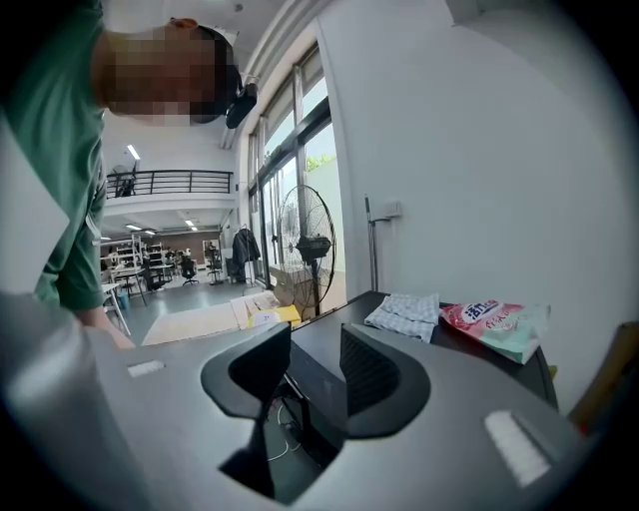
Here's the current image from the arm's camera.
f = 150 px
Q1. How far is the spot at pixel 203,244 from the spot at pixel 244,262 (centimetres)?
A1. 365.0 cm

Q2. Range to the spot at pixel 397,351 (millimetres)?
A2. 62 mm

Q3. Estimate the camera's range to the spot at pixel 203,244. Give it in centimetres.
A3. 525.8 cm

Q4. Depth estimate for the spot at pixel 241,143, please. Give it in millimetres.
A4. 3548 mm

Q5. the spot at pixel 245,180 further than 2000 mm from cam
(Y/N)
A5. Y

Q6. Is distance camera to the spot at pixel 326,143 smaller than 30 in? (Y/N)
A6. N

